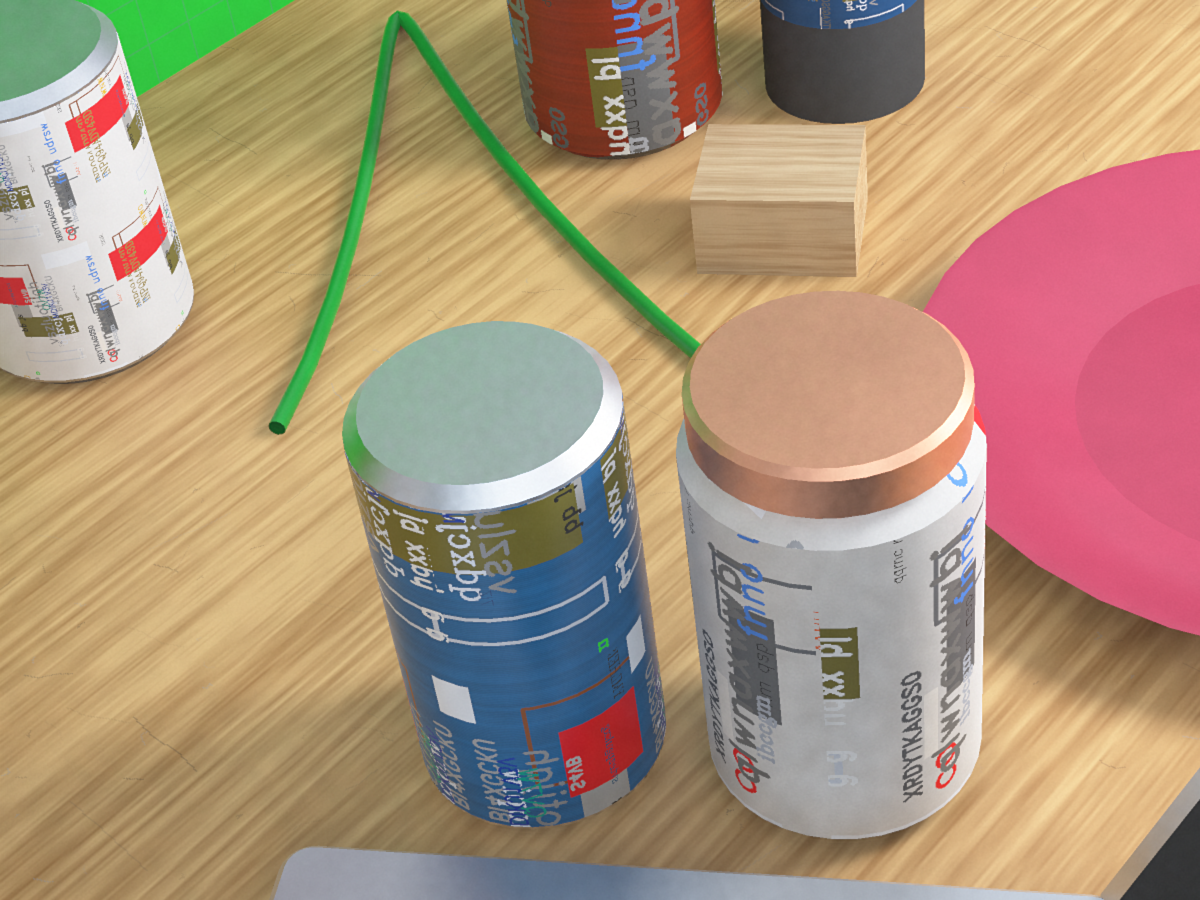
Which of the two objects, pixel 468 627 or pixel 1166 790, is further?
pixel 1166 790

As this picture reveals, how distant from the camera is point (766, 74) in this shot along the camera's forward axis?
0.79 metres

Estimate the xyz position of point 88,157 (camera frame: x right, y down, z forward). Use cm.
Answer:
(-16.0, -9.1, 65.6)

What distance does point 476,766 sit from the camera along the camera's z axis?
529mm

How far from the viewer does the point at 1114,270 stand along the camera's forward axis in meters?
0.68

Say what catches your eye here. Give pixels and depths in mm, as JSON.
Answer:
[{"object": "jar", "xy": [836, 559], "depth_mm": 460}, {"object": "block", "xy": [780, 200], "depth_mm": 689}]

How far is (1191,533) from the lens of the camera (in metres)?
0.59

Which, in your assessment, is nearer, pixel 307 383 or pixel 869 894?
pixel 869 894

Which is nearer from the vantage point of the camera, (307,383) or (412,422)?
(412,422)

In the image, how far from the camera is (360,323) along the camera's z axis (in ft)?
2.35

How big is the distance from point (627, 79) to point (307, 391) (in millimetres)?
162

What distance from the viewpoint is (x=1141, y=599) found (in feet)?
1.83

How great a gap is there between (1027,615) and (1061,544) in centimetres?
2.2

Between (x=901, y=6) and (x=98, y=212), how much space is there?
0.29 meters

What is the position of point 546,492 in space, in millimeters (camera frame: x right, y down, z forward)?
(-12, 9, 468)

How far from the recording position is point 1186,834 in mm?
460

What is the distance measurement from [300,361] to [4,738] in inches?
6.55

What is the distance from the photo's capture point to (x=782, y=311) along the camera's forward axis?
1.607ft
